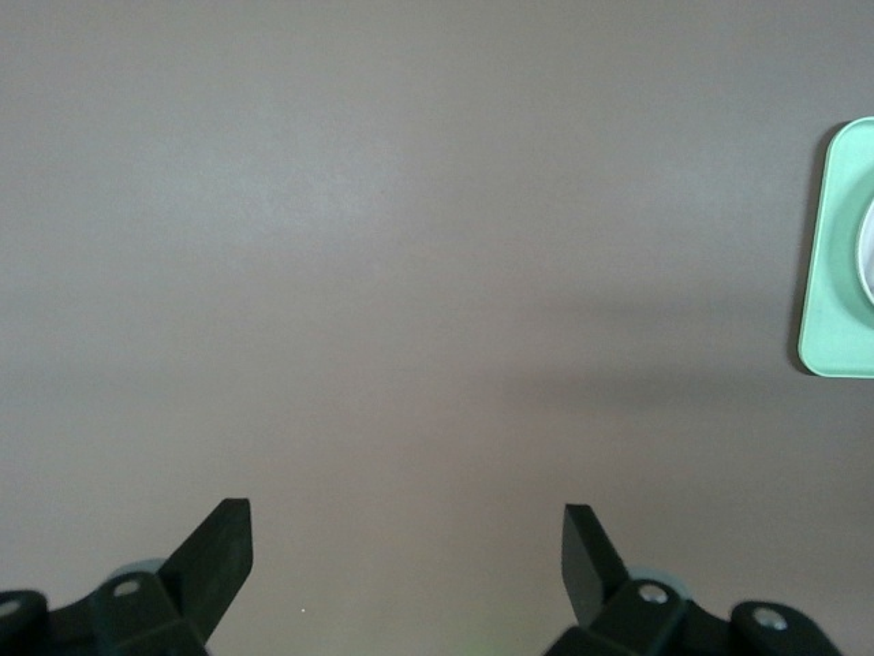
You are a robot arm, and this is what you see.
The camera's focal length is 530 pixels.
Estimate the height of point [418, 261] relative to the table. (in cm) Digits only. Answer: 0.0
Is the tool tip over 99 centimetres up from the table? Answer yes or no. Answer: No.
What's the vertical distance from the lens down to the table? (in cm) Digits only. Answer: 57.5
